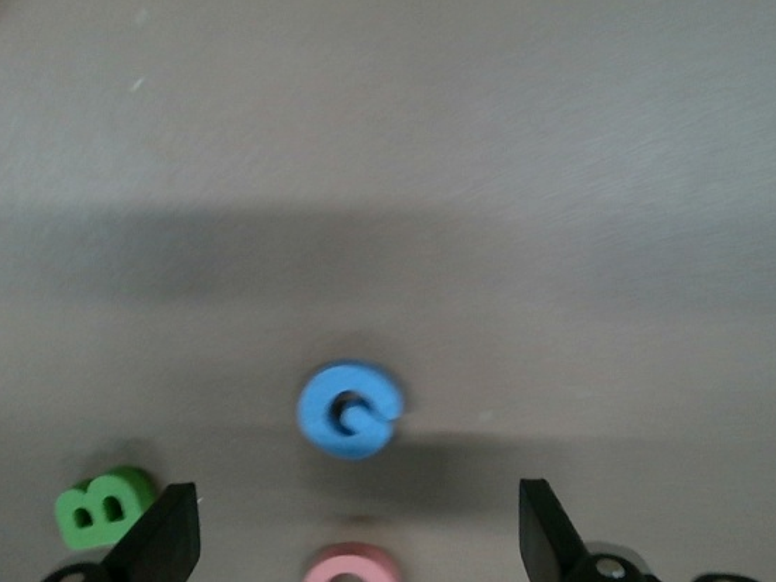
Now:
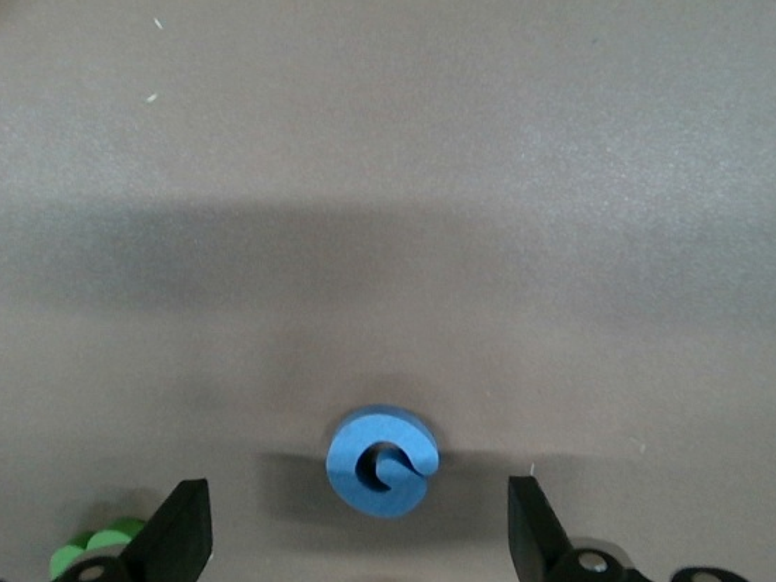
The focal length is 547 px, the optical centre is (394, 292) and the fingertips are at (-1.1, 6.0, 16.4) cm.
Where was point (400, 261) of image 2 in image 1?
[387, 256]
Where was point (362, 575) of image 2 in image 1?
[334, 515]
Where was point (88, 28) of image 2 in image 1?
[77, 22]
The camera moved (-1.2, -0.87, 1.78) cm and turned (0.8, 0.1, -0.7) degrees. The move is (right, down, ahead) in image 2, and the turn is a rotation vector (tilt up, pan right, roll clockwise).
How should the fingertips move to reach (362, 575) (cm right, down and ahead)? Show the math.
Same point in image 1: (334, 515)
Lens distortion: small
With the camera's turn undone = (334, 515) rotated by (-0.8, -0.1, 0.7) degrees = (330, 523)
Parallax in y = 523 - 575 = -52 px
Pixels from centre = 523 - 292 = 231 px
Depth = (focal length * move down - pixels from centre * move ahead) / parallax = (547 * (-0.87) - 231 * 1.78) / (-52) = (-475.89 - 411.18) / (-52) = -887.07 / (-52) = 17.1 cm
Right of the camera = (x - centre x) * depth / focal length = (362 - 394) * 17.1 / 547 = -1.0 cm
Down from the camera = (y - centre y) * depth / focal length = (575 - 292) * 17.1 / 547 = 8.8 cm
From the fingertips = (right, down, depth) - fingertips = (-1.0, 8.8, 17.1) - (-1.1, 6.0, 16.4) = (0.1, 2.8, 0.7) cm
Between the fingers? no
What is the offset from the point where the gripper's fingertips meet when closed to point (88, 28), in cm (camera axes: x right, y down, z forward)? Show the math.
Same point in image 1: (77, 22)
Lens distortion: small
With the camera's turn undone = (77, 22) rotated by (-0.8, -0.1, 0.7) degrees = (81, 27)
Parallax in x = 81 - 88 = -7 px, too small to triangulate
Depth by eye: about 15.2 cm
Right of the camera = (x - centre x) * depth / focal length = (88 - 394) * 15.2 / 547 = -8.5 cm
Down from the camera = (y - centre y) * depth / focal length = (28 - 292) * 15.2 / 547 = -7.3 cm
From the fingertips = (right, down, depth) - fingertips = (-8.5, -7.3, 15.2) - (-1.1, 6.0, 16.4) = (-7.4, -13.3, -1.2) cm
Between the fingers? no
